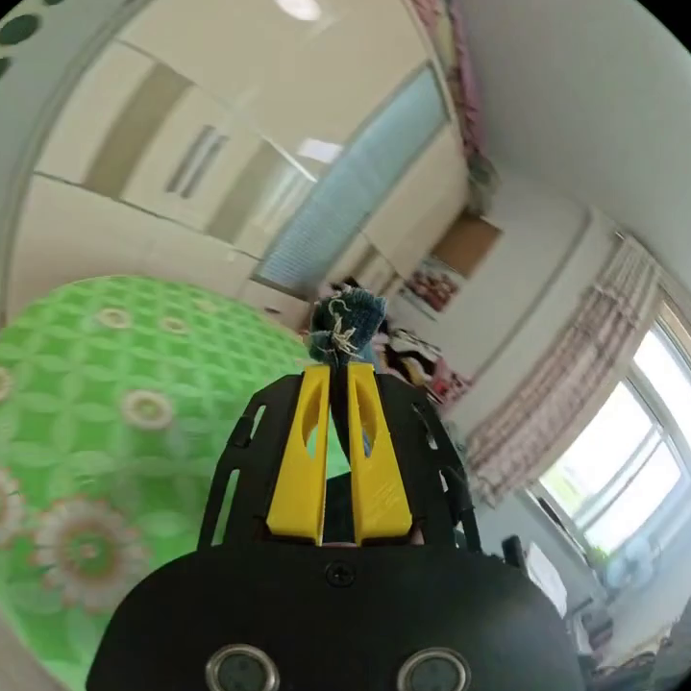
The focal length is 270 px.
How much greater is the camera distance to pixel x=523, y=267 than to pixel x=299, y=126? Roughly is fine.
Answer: About 1.3 meters
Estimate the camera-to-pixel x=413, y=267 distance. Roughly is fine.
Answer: About 2.4 meters
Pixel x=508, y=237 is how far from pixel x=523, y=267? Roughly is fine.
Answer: About 0.3 meters
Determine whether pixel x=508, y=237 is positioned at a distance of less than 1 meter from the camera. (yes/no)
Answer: No
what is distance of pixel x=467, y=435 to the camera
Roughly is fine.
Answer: About 2.1 meters
